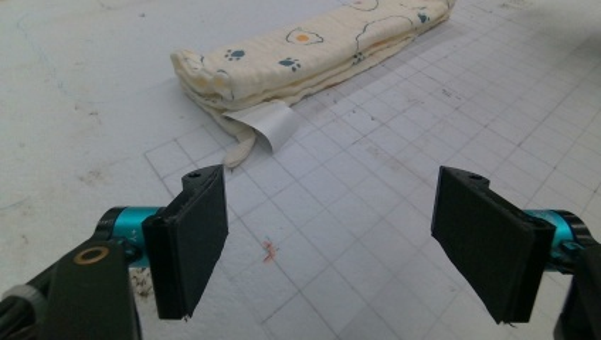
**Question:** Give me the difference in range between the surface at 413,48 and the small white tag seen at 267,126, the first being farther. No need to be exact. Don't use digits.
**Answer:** Ten centimetres.

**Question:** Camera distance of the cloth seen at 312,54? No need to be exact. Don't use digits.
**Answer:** Twenty-two centimetres.

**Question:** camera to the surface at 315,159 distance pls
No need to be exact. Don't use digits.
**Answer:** Nineteen centimetres.

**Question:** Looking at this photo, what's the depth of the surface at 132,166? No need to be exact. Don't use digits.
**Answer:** Eighteen centimetres.

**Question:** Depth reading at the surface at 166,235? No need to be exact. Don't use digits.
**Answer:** Seven centimetres.

